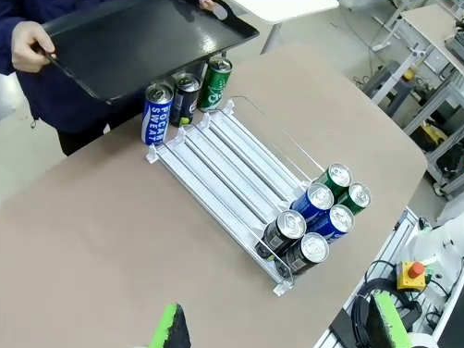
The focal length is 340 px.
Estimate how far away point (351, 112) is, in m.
0.936
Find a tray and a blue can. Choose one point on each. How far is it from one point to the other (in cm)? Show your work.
Tray: pixel (140, 37), depth ≈ 54.8 cm
Blue can: pixel (317, 200), depth ≈ 56.2 cm
Difference in the image plane ≈ 44.7 cm
Depth difference = 56.2 - 54.8 = 1.4 cm
Distance = √(difference in the image plane² + depth difference²) = √(44.7² + 1.4²) = 44.7 cm
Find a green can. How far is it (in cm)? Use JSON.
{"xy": [356, 199], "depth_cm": 59.4}
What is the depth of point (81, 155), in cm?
60.2
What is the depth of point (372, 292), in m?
0.856
